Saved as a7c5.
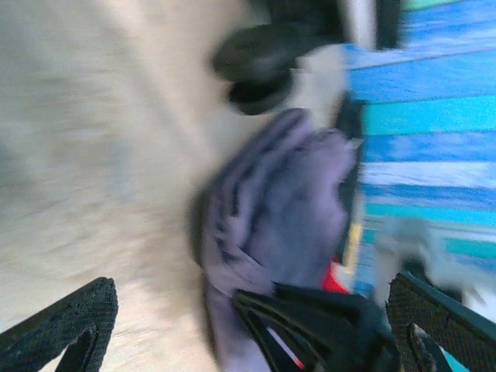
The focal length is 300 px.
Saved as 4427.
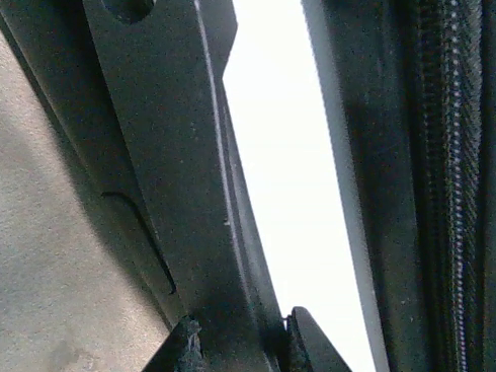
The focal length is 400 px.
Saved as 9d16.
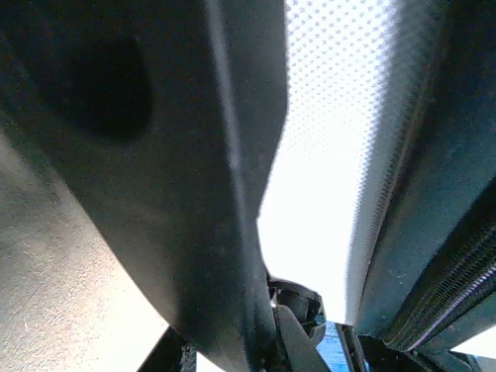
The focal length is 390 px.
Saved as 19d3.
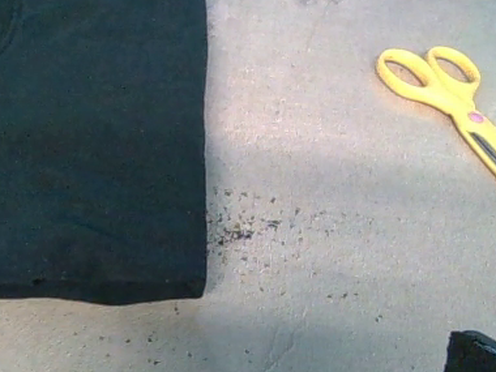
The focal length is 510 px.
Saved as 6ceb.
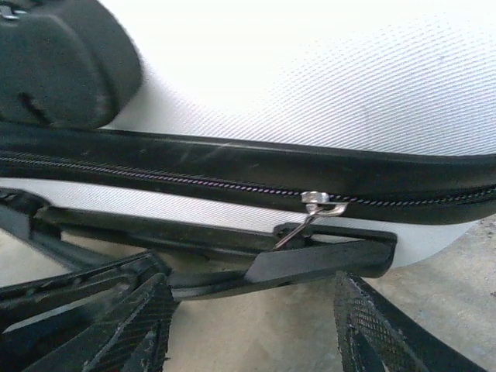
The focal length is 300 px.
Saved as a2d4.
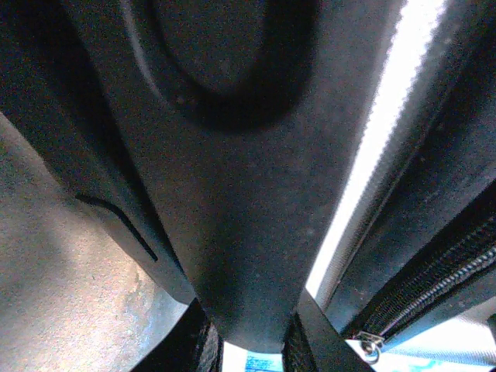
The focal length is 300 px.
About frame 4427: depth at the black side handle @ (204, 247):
8 centimetres
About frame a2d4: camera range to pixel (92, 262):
10 centimetres
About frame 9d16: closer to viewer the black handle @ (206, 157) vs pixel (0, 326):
The black handle @ (206, 157)
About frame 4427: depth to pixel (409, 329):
13 centimetres
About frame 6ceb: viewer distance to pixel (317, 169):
10 centimetres
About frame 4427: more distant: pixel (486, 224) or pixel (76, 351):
Pixel (76, 351)
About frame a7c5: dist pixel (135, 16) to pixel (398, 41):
18 centimetres
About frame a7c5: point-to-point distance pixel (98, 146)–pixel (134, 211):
4 centimetres
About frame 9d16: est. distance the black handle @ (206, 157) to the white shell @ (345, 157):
4 centimetres
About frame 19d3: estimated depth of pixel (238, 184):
24 centimetres
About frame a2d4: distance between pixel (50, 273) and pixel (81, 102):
6 centimetres
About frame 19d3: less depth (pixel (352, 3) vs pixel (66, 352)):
Pixel (66, 352)
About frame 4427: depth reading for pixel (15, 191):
11 centimetres
